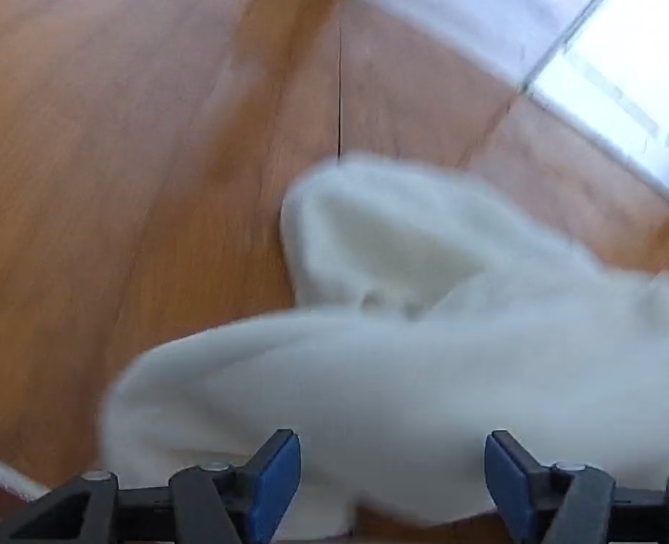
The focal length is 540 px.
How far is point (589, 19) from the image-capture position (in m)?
0.960

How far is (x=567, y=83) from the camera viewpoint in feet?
3.518

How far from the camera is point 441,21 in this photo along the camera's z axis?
39.23 inches

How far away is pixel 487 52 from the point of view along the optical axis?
1.037 m

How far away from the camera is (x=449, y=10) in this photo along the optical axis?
978 mm
